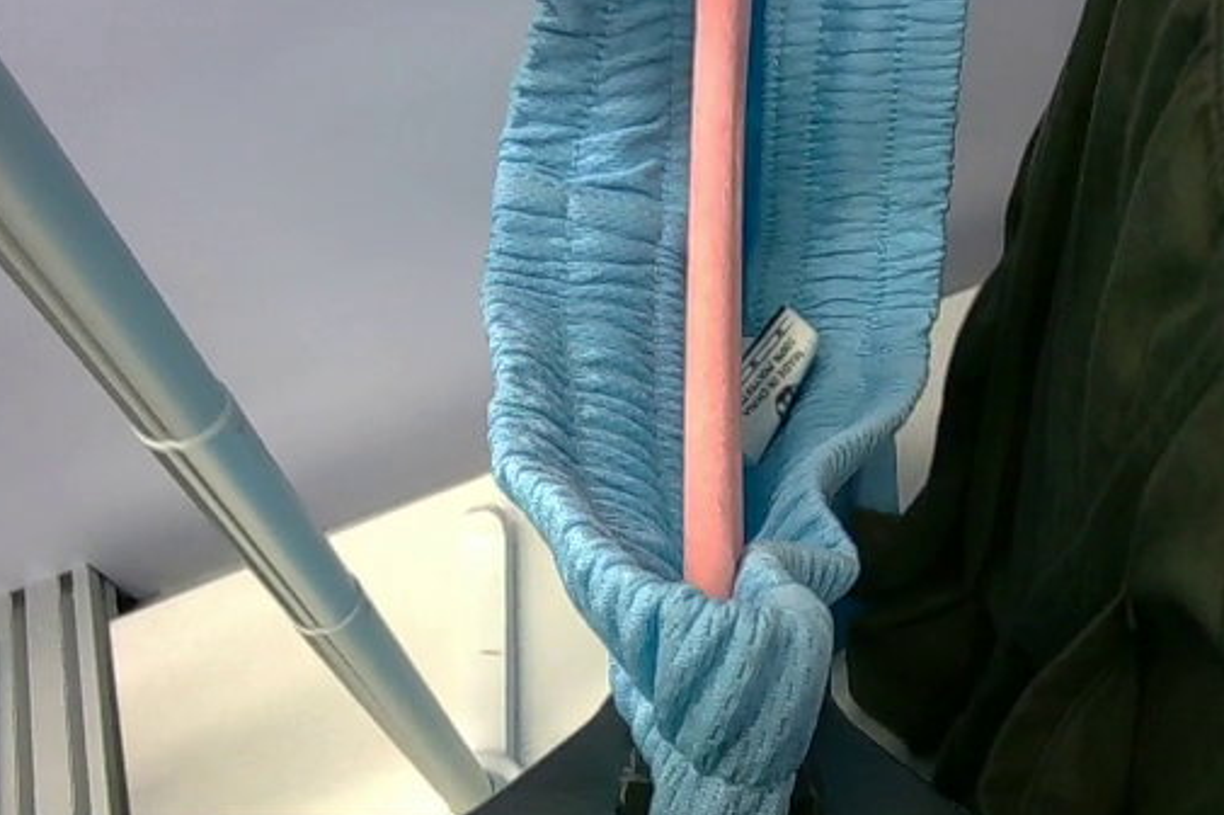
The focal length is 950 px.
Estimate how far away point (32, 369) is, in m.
0.481
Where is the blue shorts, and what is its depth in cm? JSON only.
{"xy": [716, 677], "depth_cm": 8.5}
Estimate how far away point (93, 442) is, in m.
0.533
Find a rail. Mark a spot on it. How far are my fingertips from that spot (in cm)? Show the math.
Where the fingertips would meet: pixel (720, 665), depth ≈ 14.9 cm
Rail: pixel (153, 360), depth ≈ 19.1 cm
Forward = object depth - fingertip depth = 19.1 - 14.9 = 4.2 cm
Right of the fingertips ≈ -11.6 cm
Down from the fingertips ≈ -5.6 cm
Straight-line distance = √(forward² + right² + down²) = √(4.2² + (-11.6)² + (-5.6)²) = 13.5 cm
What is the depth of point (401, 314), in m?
0.549
